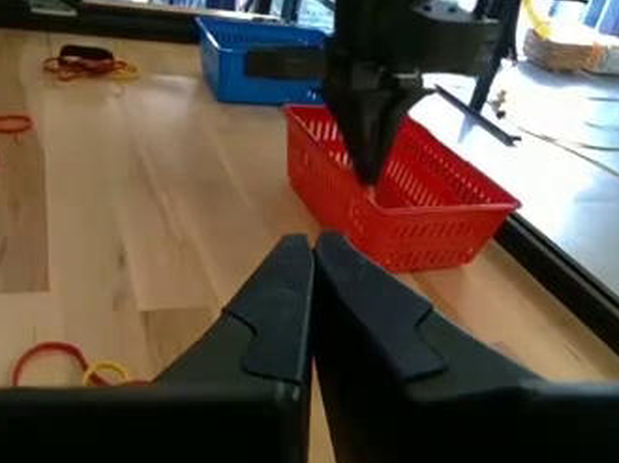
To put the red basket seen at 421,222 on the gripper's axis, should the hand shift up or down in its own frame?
Down.

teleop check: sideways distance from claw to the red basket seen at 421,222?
85 millimetres to the right.

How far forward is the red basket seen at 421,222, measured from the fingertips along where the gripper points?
Roughly 230 millimetres.

